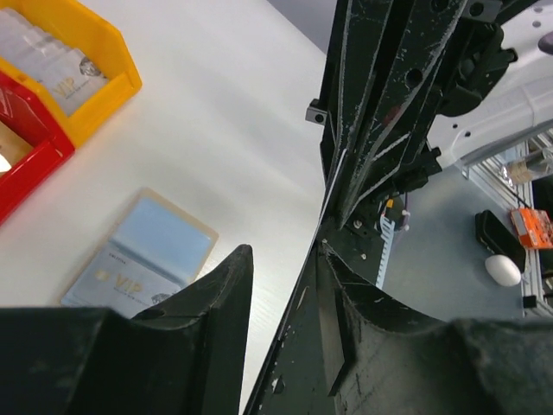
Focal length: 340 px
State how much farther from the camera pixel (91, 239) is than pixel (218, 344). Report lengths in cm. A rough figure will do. 28cm
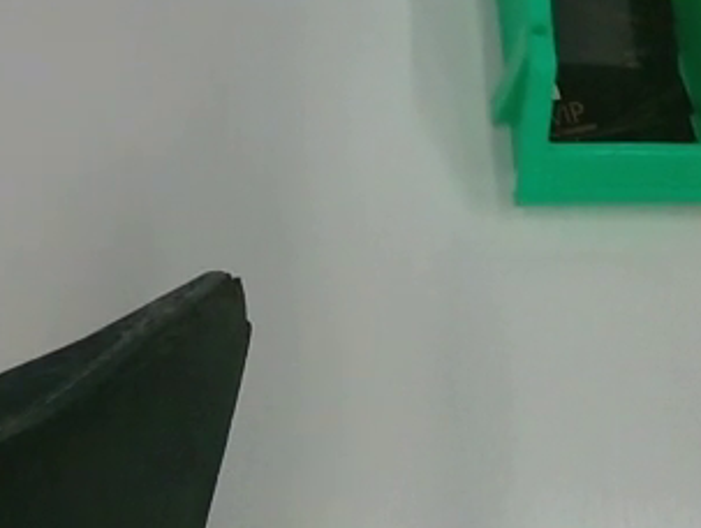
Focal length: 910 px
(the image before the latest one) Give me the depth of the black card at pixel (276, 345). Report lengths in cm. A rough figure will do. 41cm
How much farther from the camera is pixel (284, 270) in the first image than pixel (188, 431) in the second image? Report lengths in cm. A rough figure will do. 32cm
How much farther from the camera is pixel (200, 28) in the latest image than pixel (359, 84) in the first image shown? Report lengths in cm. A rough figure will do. 27cm
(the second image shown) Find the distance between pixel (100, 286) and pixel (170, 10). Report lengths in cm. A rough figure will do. 14cm
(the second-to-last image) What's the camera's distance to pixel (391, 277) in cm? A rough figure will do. 55cm
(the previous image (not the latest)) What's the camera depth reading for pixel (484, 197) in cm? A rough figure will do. 82cm
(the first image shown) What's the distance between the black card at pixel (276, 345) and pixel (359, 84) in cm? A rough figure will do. 33cm
